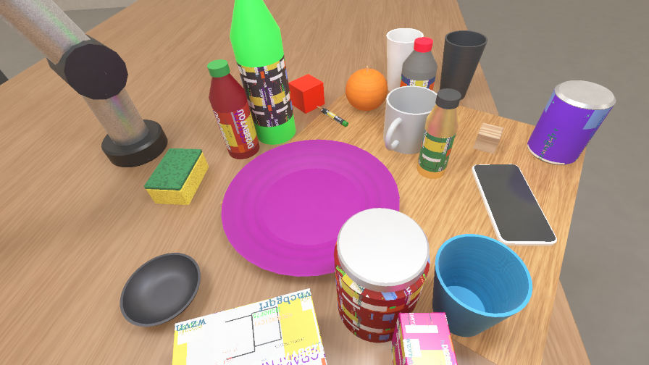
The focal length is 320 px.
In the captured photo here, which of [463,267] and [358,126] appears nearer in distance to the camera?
[463,267]

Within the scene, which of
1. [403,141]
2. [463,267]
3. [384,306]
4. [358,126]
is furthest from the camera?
[358,126]

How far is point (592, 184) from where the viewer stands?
136.6 centimetres

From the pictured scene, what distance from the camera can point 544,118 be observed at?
0.49 metres

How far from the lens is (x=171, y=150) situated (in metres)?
0.53

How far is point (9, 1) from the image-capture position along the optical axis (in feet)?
1.24

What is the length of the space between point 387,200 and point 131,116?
1.456 ft

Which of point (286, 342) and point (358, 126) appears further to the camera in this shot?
point (358, 126)

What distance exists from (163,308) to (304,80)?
46.8cm

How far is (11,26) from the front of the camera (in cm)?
40.1

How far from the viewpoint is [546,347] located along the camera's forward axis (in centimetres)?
33.3

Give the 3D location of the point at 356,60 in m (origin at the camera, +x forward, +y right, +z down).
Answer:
(0.800, 0.079, -0.304)

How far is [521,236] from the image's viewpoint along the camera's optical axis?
0.41 m

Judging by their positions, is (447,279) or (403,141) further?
(403,141)

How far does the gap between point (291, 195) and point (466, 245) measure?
25.8 cm

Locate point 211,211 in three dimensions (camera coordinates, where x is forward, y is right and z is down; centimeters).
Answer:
(48.8, -17.2, 4.5)

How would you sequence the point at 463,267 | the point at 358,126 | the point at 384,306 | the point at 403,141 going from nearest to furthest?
1. the point at 384,306
2. the point at 463,267
3. the point at 403,141
4. the point at 358,126

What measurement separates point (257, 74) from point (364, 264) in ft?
1.15

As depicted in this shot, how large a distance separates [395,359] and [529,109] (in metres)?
1.88

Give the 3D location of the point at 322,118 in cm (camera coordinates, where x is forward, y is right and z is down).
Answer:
(63.7, -0.4, -12.7)

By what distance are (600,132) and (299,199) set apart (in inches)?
70.96

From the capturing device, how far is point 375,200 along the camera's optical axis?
0.47 m

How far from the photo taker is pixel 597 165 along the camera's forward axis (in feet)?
4.72
